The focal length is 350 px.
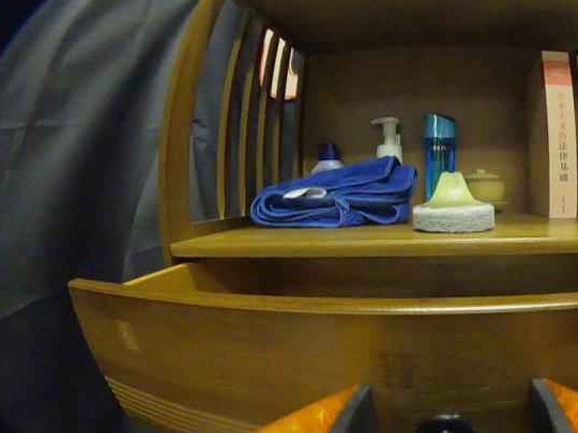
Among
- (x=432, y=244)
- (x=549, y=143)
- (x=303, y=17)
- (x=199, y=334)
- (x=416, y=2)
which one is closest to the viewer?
(x=199, y=334)

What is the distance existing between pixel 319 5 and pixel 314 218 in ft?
1.242

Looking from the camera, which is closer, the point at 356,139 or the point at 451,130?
the point at 451,130

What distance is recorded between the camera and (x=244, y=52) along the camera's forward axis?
0.474m

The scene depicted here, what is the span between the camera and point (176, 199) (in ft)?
1.203

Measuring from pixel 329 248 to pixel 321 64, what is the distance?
0.535 m

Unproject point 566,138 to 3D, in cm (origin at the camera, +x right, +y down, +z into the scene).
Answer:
(33.5, -13.0, 33.3)

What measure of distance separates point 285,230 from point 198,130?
0.830 metres

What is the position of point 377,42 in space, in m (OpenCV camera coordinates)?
(0.125, -0.382, 0.582)

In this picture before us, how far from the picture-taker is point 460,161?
1.808ft

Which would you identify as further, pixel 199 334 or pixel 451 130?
pixel 451 130

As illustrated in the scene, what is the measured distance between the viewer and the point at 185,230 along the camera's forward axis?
0.384m

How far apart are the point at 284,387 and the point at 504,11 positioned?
603mm

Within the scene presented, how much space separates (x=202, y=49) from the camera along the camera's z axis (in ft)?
1.217

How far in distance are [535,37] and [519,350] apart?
0.639 m

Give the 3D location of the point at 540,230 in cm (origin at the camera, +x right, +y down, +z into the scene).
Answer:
(21.5, 1.0, 24.8)

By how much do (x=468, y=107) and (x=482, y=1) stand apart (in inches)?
9.20

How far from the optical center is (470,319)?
0.115 m

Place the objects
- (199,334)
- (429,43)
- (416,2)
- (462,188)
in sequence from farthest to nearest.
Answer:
(429,43)
(416,2)
(462,188)
(199,334)

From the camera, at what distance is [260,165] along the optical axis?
541 millimetres

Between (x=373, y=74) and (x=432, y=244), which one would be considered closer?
(x=432, y=244)

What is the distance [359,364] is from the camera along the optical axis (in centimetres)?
13.6

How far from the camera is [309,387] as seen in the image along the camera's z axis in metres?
0.147
